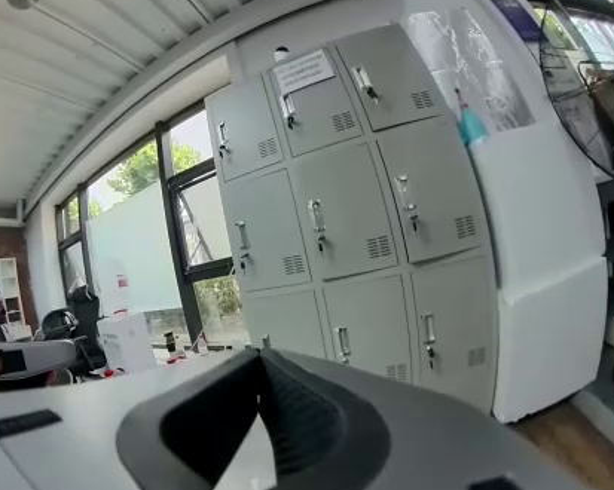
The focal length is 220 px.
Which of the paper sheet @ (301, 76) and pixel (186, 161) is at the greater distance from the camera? Pixel (186, 161).
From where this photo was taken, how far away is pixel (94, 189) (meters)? 2.088 m.
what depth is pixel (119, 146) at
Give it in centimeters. 177.5 cm.
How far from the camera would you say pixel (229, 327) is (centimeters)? 174.5 cm.
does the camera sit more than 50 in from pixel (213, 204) Yes.
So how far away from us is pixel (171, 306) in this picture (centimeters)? 183.2 cm.
